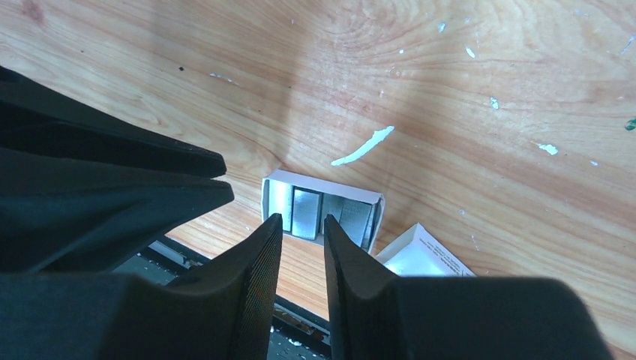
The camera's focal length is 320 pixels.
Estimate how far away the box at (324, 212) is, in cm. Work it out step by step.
Real size ≈ 5.8 cm
Endpoints: (261, 198), (380, 225)
Size in pixels = sqrt((380 - 261)^2 + (225 - 198)^2) = 122 px
Depth = focal length * real size / size in pixels = 320 * 5.8 / 122 = 15.2 cm
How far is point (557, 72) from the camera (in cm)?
11.1
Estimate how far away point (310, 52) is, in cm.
13.9
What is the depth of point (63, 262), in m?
0.117
